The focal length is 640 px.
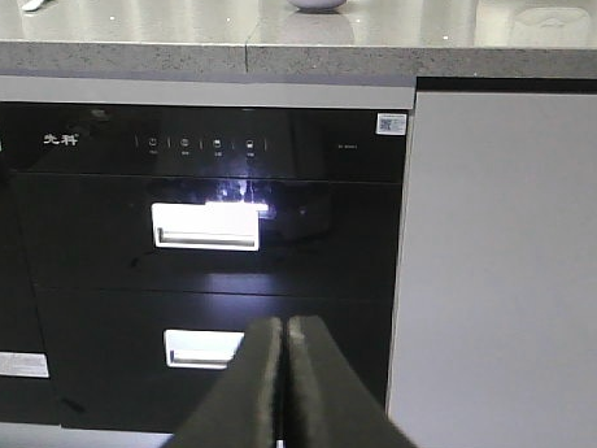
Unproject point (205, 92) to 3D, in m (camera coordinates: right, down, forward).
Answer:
(-0.126, -0.178, 0.869)

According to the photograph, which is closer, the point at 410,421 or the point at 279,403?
the point at 279,403

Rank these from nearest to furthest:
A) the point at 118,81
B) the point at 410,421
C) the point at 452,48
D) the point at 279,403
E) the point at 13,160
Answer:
the point at 279,403
the point at 452,48
the point at 118,81
the point at 13,160
the point at 410,421

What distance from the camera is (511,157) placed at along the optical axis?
883mm

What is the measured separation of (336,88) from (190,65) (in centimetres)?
19.6

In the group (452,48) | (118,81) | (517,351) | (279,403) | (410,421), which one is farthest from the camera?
(410,421)

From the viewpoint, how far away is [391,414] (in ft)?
3.703

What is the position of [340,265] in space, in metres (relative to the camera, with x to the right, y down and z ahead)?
(0.065, 0.064, 0.989)

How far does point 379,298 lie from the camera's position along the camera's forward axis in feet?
3.323

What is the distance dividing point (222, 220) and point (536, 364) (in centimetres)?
55.2

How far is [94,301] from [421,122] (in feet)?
1.950

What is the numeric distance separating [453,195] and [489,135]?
0.325ft

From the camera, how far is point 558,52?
0.804m

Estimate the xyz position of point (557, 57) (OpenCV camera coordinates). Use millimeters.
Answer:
(322, -207, 807)

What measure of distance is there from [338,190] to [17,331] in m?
0.602

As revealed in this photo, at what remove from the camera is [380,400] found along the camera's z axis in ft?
3.658

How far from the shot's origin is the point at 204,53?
83.2 cm

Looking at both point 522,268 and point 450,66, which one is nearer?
point 450,66

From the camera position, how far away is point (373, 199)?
36.66 inches

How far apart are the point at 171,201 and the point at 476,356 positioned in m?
0.543

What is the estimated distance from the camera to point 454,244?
95.6 cm

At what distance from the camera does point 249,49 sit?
2.710 feet

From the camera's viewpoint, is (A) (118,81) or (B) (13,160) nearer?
(A) (118,81)
